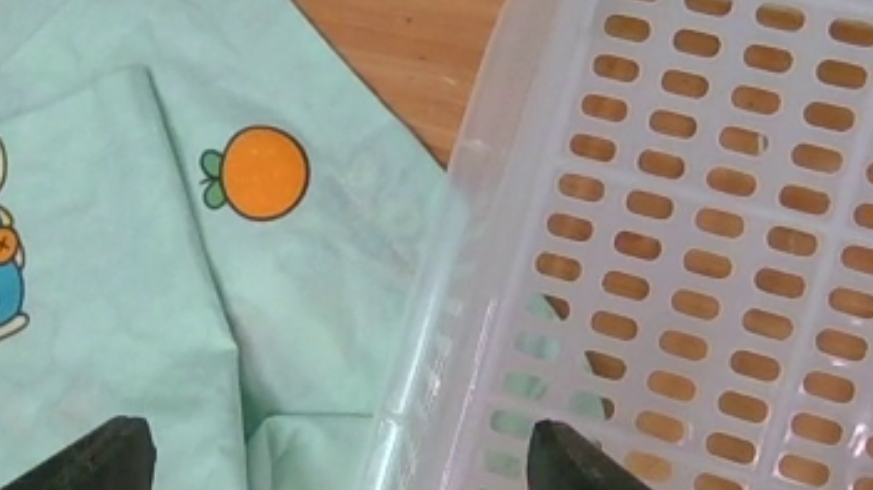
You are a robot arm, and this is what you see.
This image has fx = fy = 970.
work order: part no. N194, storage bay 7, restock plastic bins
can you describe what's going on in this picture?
a pale, see-through plastic basket with rows of oval holes sits on the right, partly over a mint green cloth on a brown wooden surface. the cloth is folded in places and has cartoon prints on it. two dark gripper tips poke in at the bottom edge.

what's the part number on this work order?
the part number is N194.

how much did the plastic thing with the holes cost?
can't tell from a photo

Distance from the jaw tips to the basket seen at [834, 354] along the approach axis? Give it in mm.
48

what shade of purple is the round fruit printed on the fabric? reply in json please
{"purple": false, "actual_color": "orange", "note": "the printed fruit is orange with green leaves"}

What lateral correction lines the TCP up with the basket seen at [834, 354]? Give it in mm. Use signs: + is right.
105

